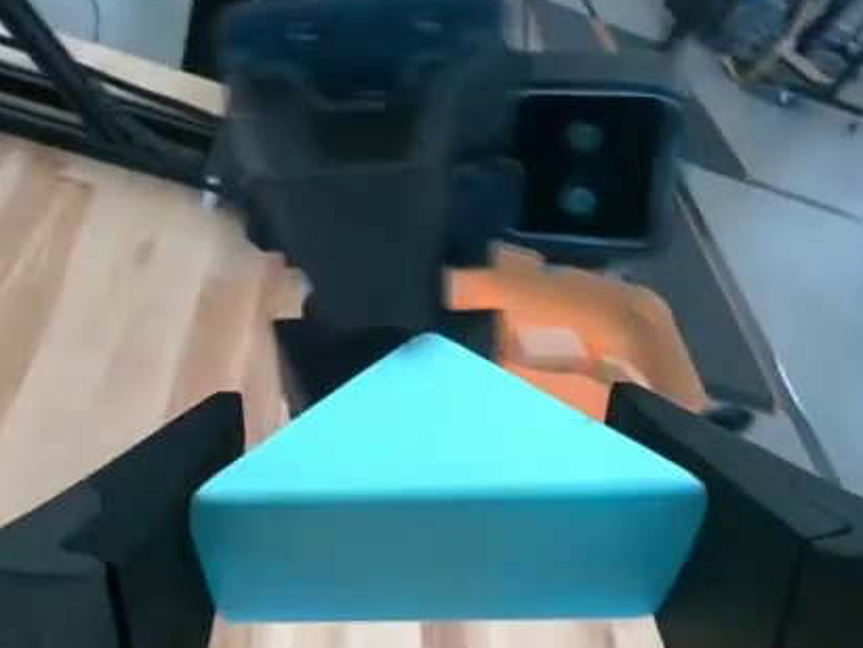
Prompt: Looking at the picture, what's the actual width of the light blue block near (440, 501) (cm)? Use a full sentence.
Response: The light blue block near (440, 501) has a width of 5.4 cm.

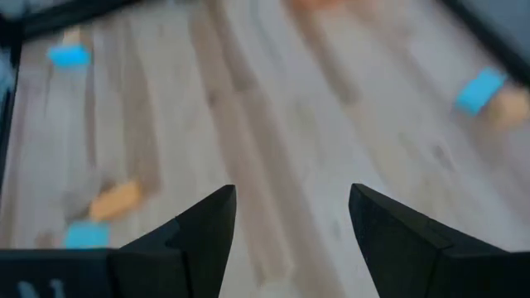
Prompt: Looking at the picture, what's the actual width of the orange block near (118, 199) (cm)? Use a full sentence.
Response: The orange block near (118, 199) has a width of 3.5 cm.

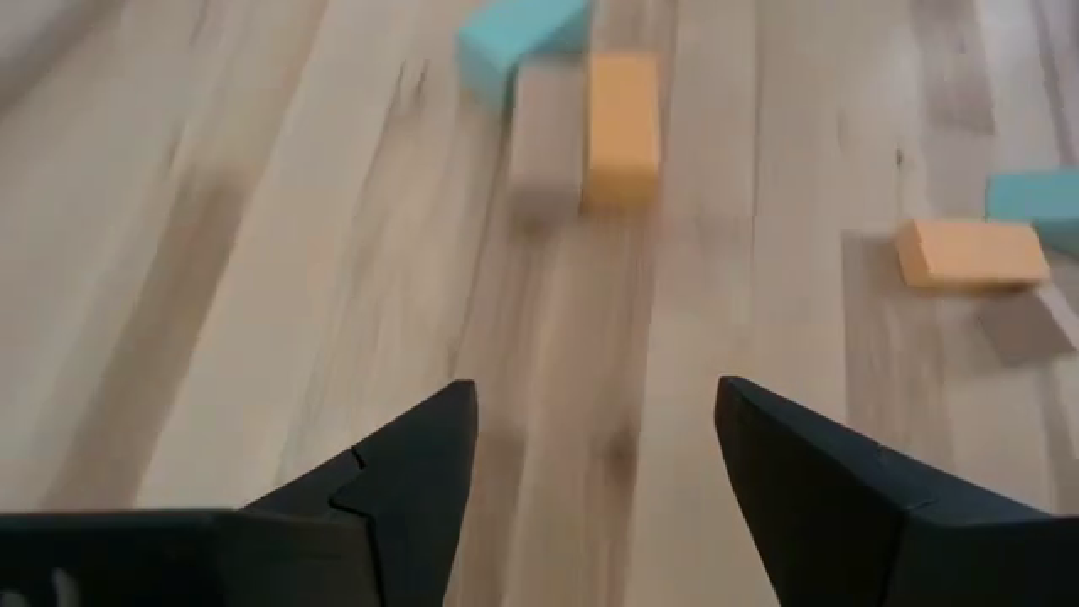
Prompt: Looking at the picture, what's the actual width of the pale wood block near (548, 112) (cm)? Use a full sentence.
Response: The pale wood block near (548, 112) has a width of 3.0 cm.

